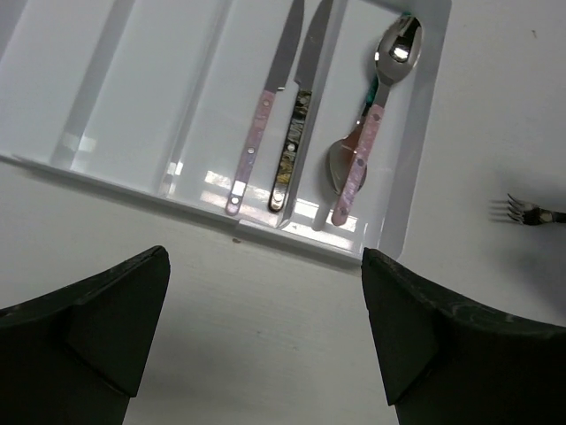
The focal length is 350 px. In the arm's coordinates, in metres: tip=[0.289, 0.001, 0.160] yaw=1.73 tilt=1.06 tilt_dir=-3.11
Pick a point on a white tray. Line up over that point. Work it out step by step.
White tray: at (130, 96)
Spot straight below the gripper: (231, 264)
Gap right in the image ≈ -0.090 m
Gap up in the image ≈ 0.140 m
Image right, in the arm's axes = (cos(yaw), sin(yaw)) = (cos(1.73), sin(1.73)) = (-0.159, 0.987)
Image up, in the arm's axes = (-sin(yaw), cos(yaw)) = (-0.987, -0.159)
Move = gap right × image right + gap up × image up = -0.090 × (-0.159, 0.987) + 0.140 × (-0.987, -0.159) = (-0.124, -0.111) m
Goal = tip + move = (0.289, 0.001) + (-0.124, -0.111) = (0.165, -0.110) m
Length of the move = √((-0.124)² + (-0.111)²) = 0.166 m
Lined up already (within 0.02 m)? 0.166 ≥ 0.02, so no
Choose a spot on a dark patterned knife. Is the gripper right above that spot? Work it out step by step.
Dark patterned knife: at (319, 24)
Spot straight below the gripper: (231, 264)
Gap right in the image ≈ 0.077 m
Gap up in the image ≈ 0.228 m
Image right, in the arm's axes = (cos(yaw), sin(yaw)) = (cos(1.73), sin(1.73)) = (-0.159, 0.987)
Image up, in the arm's axes = (-sin(yaw), cos(yaw)) = (-0.987, -0.159)
Move = gap right × image right + gap up × image up = 0.077 × (-0.159, 0.987) + 0.228 × (-0.987, -0.159) = (-0.237, 0.040) m
Goal = tip + move = (0.289, 0.001) + (-0.237, 0.040) = (0.052, 0.041) m
Length of the move = √((-0.237)² + 0.040²) = 0.240 m
Lined up (within 0.02 m)? 0.240 ≥ 0.02, so no
